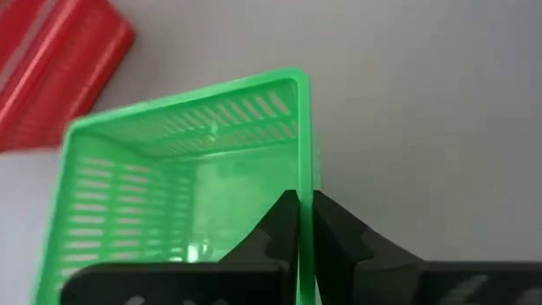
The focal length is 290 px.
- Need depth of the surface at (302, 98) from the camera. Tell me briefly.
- The surface at (302, 98) has a depth from the camera of 4 inches.
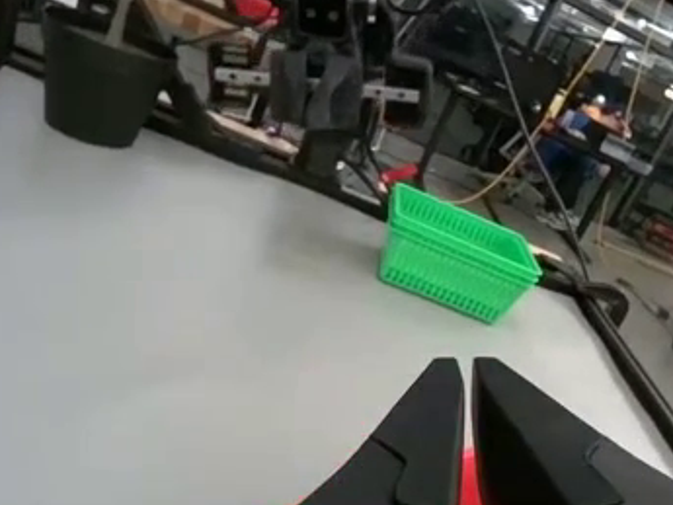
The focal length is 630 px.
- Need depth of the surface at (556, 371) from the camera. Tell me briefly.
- The surface at (556, 371) has a depth from the camera of 23 inches.
